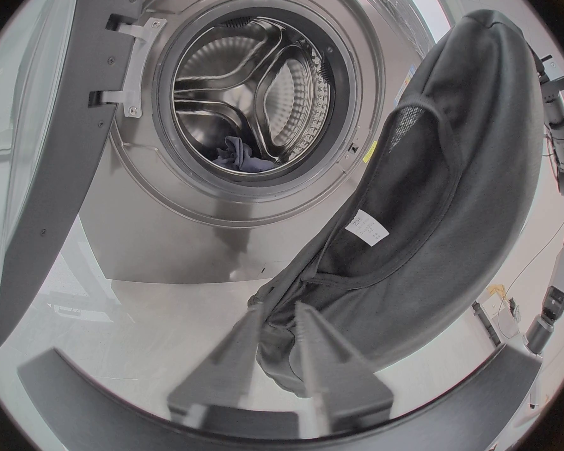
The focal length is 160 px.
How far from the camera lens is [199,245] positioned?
322mm

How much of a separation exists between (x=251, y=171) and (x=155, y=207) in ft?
0.653

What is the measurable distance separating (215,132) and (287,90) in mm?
263

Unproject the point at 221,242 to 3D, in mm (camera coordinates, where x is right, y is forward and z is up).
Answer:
(-130, 340, -38)

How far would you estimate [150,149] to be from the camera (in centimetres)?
17.6

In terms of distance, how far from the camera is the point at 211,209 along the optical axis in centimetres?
28.6

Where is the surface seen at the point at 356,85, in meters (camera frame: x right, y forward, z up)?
(0.129, 0.208, 0.237)

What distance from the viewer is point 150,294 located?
325 millimetres

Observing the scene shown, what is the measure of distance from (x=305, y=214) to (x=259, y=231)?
11.4 cm

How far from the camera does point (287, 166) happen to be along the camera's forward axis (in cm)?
35.1

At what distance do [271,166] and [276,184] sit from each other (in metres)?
0.071

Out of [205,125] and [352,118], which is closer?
[352,118]

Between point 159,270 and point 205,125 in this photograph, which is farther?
point 205,125

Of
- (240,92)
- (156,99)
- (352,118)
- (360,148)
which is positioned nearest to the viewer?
(156,99)

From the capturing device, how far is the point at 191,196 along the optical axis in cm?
25.2

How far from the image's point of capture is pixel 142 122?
0.482 ft

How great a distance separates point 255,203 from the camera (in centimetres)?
31.7

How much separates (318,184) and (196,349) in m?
0.463

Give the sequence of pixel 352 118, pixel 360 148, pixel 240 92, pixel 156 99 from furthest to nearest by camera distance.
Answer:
pixel 240 92
pixel 360 148
pixel 352 118
pixel 156 99

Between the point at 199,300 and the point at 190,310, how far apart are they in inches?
1.38

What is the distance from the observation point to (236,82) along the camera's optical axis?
13.41 inches

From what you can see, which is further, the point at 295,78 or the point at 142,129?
the point at 295,78

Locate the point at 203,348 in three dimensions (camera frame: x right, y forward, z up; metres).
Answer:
(-0.178, 0.301, -0.285)
